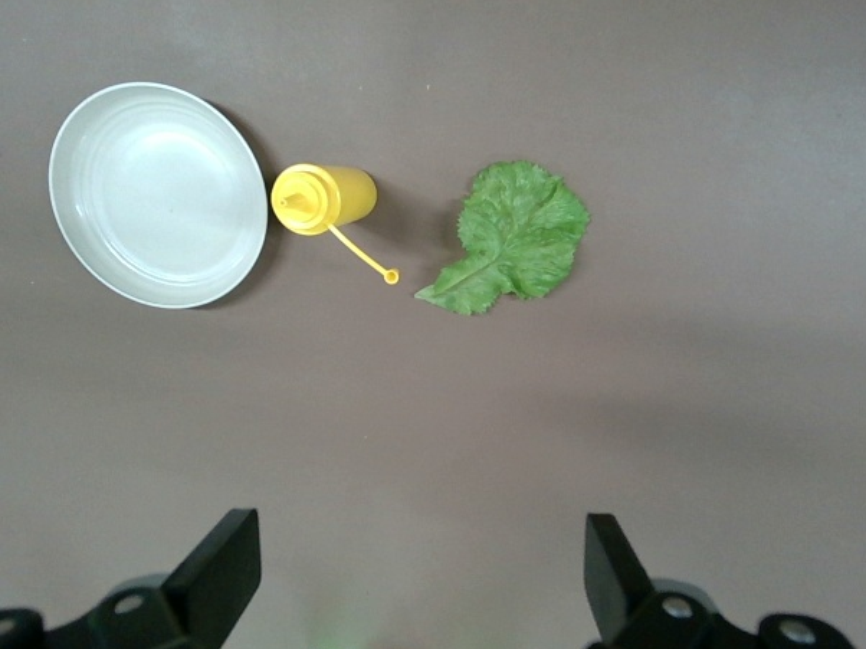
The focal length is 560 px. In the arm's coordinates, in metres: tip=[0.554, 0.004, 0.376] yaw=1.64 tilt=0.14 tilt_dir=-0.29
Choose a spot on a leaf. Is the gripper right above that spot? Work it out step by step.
Leaf: at (522, 223)
Going straight down, the gripper lands at: (467, 291)
Error right in the image ~ 0.050 m
Error up in the image ~ 0.062 m
Image right, in the arm's axes = (cos(yaw), sin(yaw)) = (cos(1.64), sin(1.64)) = (-0.069, 0.998)
Image up, in the arm's axes = (-sin(yaw), cos(yaw)) = (-0.998, -0.069)
Move = error right * image right + error up * image up = 0.050 * (-0.069, 0.998) + 0.062 * (-0.998, -0.069) = (-0.065, 0.046) m
Goal = tip + move = (0.554, 0.004) + (-0.065, 0.046) = (0.489, 0.050) m
Distance to move = sqrt((-0.065)**2 + 0.046**2) = 0.080 m
Lined up (within 0.02 m)? 0.080 >= 0.02, so no
